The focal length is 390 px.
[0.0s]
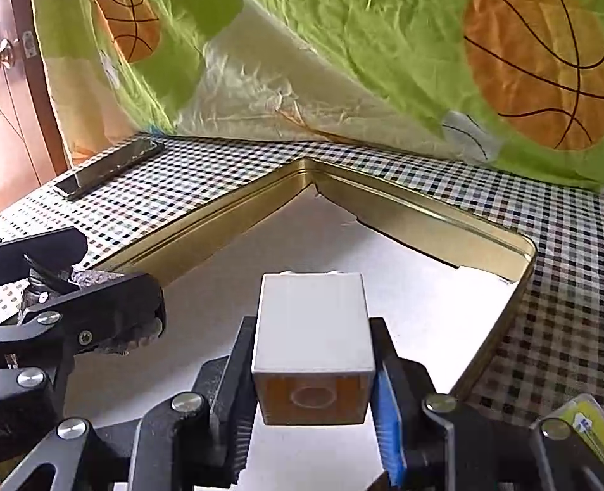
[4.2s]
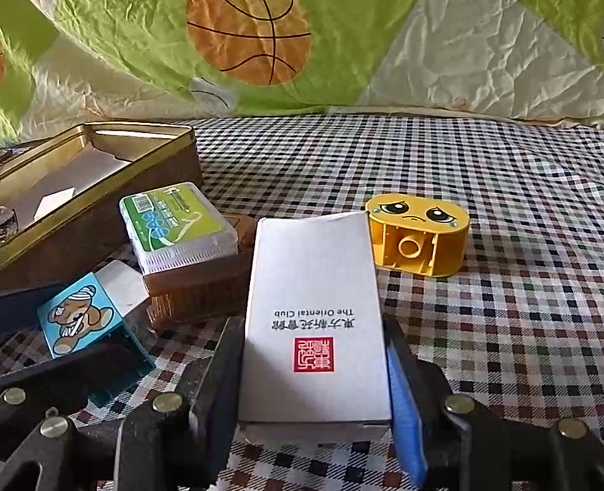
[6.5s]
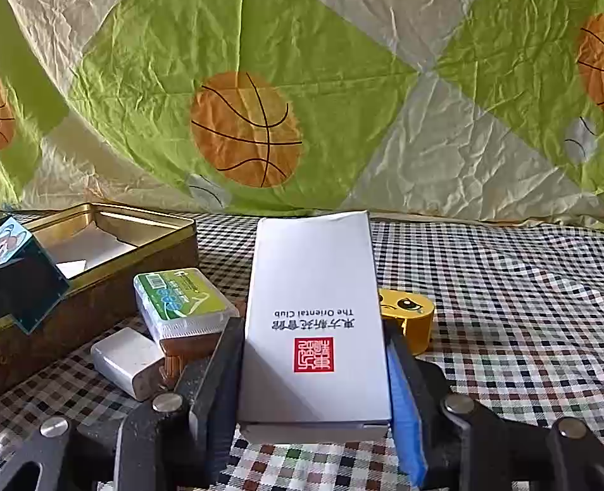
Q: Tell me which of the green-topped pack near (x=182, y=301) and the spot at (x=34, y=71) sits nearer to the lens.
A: the green-topped pack near (x=182, y=301)
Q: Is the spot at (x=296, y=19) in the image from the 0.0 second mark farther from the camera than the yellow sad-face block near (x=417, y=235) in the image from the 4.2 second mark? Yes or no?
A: yes
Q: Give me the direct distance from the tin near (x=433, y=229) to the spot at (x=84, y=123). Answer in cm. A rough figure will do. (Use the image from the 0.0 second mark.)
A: 62 centimeters
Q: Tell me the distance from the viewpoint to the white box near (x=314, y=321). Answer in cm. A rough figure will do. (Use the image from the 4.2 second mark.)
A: 11 centimeters
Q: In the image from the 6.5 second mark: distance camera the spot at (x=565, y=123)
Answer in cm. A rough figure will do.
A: 44 centimeters
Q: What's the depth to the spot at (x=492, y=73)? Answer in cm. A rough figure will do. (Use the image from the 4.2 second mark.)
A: 39 centimeters
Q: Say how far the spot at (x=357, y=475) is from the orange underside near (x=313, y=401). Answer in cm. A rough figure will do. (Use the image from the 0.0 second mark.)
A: 8 centimeters
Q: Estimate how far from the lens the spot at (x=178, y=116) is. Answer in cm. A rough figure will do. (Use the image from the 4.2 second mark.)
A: 52 centimeters
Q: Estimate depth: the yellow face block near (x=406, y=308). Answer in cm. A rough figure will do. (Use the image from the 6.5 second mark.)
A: 25 centimeters
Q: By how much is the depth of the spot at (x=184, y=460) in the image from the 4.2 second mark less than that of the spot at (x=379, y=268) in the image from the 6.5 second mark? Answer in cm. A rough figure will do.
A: 32 centimeters
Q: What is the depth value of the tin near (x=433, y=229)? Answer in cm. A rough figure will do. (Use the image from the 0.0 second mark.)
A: 25 centimeters
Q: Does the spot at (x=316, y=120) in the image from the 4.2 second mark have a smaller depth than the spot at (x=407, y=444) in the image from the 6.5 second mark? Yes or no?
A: no
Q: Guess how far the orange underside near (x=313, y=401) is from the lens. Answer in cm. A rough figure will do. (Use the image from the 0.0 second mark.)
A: 10 centimeters
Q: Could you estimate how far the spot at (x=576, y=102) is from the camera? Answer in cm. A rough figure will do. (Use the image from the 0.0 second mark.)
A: 26 centimeters
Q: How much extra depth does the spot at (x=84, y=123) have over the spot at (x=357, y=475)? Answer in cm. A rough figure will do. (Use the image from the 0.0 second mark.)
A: 44 centimeters
